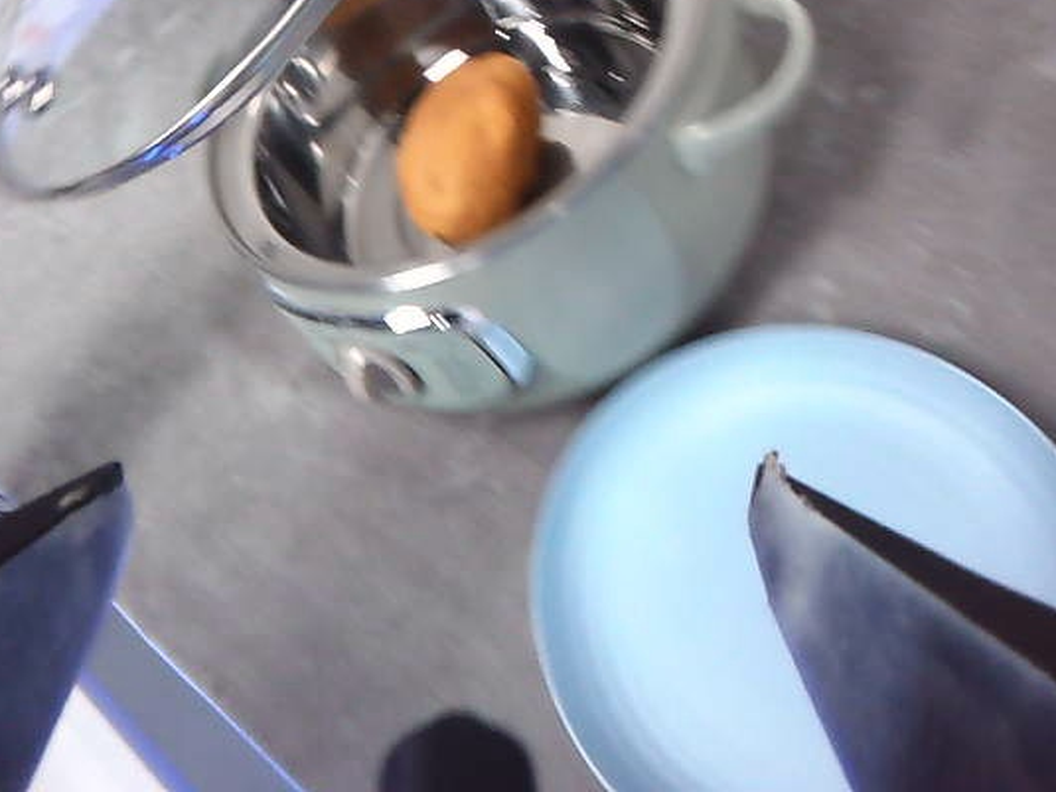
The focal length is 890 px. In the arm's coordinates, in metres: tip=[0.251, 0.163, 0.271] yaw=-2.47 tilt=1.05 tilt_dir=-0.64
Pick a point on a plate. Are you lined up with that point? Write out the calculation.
Plate: pixel (727, 536)
Spot straight below the gripper: (719, 767)
Error right in the image ≈ 0.018 m
Error up in the image ≈ 0.083 m
Image right, in the arm's axes = (cos(yaw), sin(yaw)) = (cos(-2.47), sin(-2.47)) = (-0.783, -0.622)
Image up, in the arm's axes = (-sin(yaw), cos(yaw)) = (0.622, -0.783)
Move = error right · image right + error up · image up = 0.018 · (-0.783, -0.622) + 0.083 · (0.622, -0.783) = (0.038, -0.076) m
Goal = tip + move = (0.251, 0.163) + (0.038, -0.076) = (0.289, 0.087) m
Distance to move = √(0.038² + (-0.076)²) = 0.085 m
Lined up (within 0.02 m)? 0.085 ≥ 0.02, so no
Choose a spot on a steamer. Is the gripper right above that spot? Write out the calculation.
Steamer: pixel (587, 271)
Spot straight below the gripper: (719, 767)
Error right in the image ≈ -0.006 m
Error up in the image ≈ 0.153 m
Image right, in the arm's axes = (cos(yaw), sin(yaw)) = (cos(-2.47), sin(-2.47)) = (-0.783, -0.622)
Image up, in the arm's axes = (-sin(yaw), cos(yaw)) = (0.622, -0.783)
Move = error right · image right + error up · image up = -0.006 · (-0.783, -0.622) + 0.153 · (0.622, -0.783) = (0.100, -0.116) m
Goal = tip + move = (0.251, 0.163) + (0.100, -0.116) = (0.351, 0.047) m
Distance to move = √(0.100² + (-0.116)²) = 0.153 m
Lined up (within 0.02 m)? 0.153 ≥ 0.02, so no
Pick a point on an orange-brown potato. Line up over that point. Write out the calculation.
Orange-brown potato: pixel (468, 145)
Spot straight below the gripper: (719, 767)
Error right in the image ≈ -0.052 m
Error up in the image ≈ 0.235 m
Image right, in the arm's axes = (cos(yaw), sin(yaw)) = (cos(-2.47), sin(-2.47)) = (-0.783, -0.622)
Image up, in the arm's axes = (-sin(yaw), cos(yaw)) = (0.622, -0.783)
Move = error right · image right + error up · image up = -0.052 · (-0.783, -0.622) + 0.235 · (0.622, -0.783) = (0.187, -0.152) m
Goal = tip + move = (0.251, 0.163) + (0.187, -0.152) = (0.438, 0.011) m
Distance to move = √(0.187² + (-0.152)²) = 0.241 m
Lined up to begin with (within 0.02 m)? 0.241 ≥ 0.02, so no
